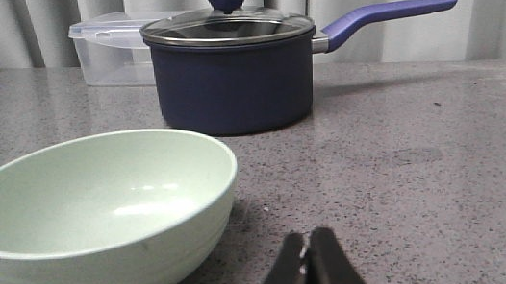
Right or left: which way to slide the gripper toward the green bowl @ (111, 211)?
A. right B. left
B
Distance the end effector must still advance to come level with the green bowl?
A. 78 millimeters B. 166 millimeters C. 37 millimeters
B
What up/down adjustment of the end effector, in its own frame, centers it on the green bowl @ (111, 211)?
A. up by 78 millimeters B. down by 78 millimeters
B
